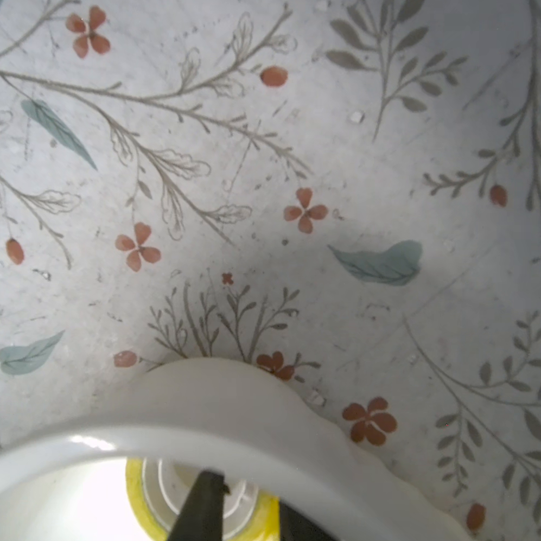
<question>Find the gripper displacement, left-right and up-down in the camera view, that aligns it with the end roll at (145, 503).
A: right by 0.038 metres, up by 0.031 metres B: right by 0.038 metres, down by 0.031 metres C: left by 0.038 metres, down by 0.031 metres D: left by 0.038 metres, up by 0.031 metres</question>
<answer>C</answer>
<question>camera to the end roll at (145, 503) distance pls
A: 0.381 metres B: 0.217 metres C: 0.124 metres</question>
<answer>C</answer>
